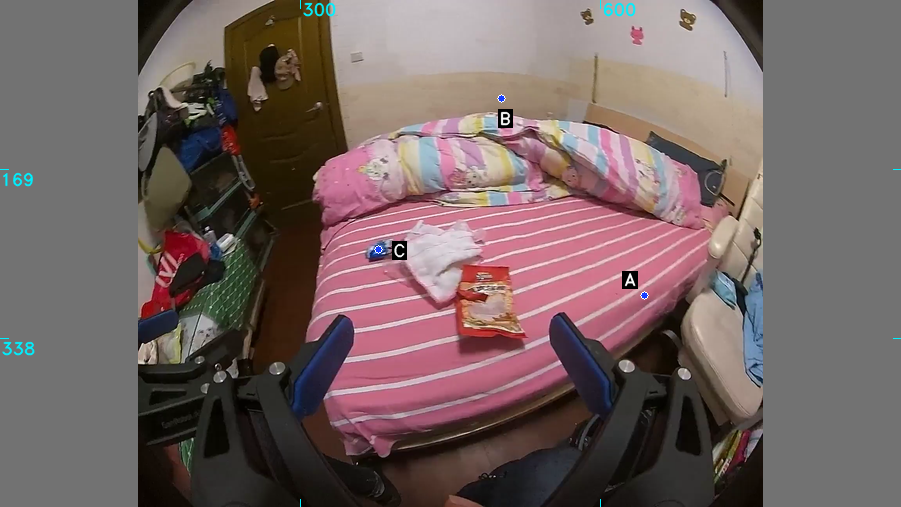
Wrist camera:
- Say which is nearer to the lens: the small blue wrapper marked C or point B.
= small blue wrapper marked C
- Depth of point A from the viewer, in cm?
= 49.5
